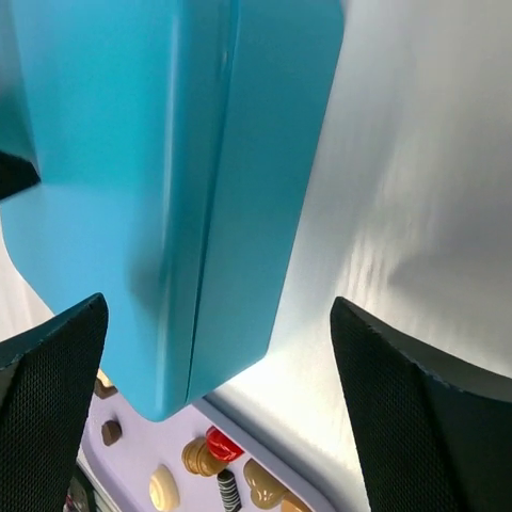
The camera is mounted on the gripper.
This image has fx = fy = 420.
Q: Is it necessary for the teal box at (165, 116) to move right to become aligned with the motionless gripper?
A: yes
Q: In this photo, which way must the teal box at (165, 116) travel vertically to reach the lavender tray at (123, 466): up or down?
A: down
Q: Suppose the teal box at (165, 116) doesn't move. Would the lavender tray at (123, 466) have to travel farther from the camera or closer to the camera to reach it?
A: closer
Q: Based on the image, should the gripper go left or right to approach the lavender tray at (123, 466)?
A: left
